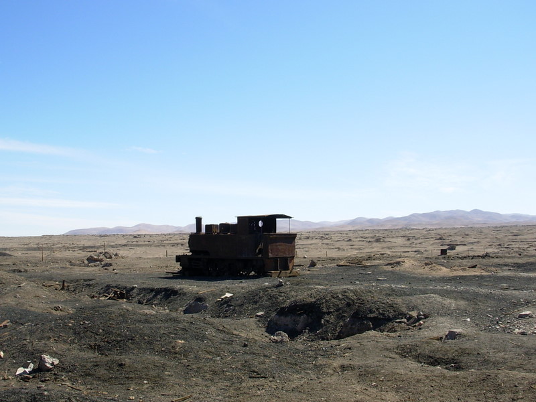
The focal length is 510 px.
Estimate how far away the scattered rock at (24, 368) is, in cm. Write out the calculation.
Endpoints: (15, 375), (33, 363)
True size ≈ 41.5 cm
Size in pixels = √((33 - 15)² + (375 - 363)²) = 22 px
Distance from the camera = focal length · true size / size in pixels = 510 · 41.5 / 22 = 962.0 cm
